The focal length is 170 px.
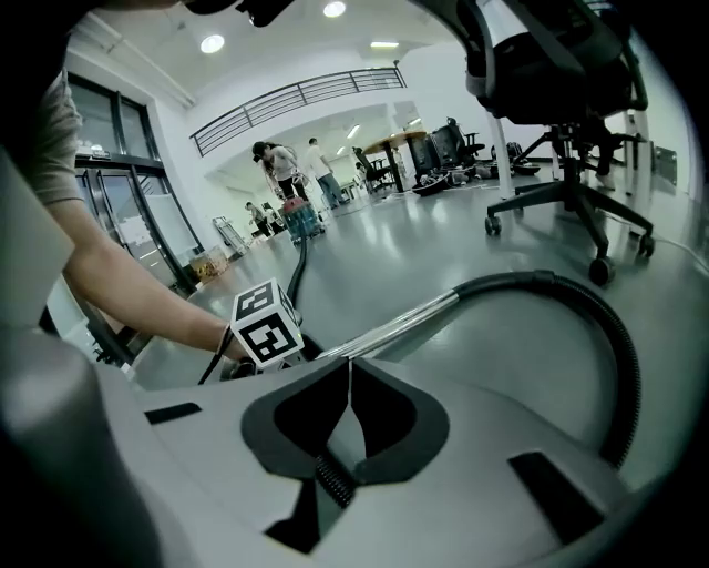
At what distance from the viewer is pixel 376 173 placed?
337.2cm

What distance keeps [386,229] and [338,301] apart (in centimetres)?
64.5

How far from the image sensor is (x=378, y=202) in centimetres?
210.0

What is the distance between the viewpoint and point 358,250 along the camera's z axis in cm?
86.9

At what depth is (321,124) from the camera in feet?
12.349

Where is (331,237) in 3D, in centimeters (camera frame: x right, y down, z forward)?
(-14.1, -32.2, 132.7)

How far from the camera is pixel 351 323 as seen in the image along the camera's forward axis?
1.394 feet

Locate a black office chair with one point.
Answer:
(565, 67)

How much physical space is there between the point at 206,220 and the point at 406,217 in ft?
13.447

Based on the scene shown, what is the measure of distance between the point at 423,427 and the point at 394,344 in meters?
0.278

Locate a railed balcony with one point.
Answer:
[298, 100]

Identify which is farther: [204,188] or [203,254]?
[204,188]

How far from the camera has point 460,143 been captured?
257.5 centimetres

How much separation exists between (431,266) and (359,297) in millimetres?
246

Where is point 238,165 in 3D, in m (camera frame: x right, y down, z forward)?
(-3.295, -3.340, 3.912)

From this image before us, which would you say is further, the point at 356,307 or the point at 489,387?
the point at 356,307

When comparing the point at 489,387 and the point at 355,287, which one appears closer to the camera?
the point at 489,387

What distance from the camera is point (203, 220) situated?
2.811 metres

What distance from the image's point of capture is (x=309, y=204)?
162.8 centimetres
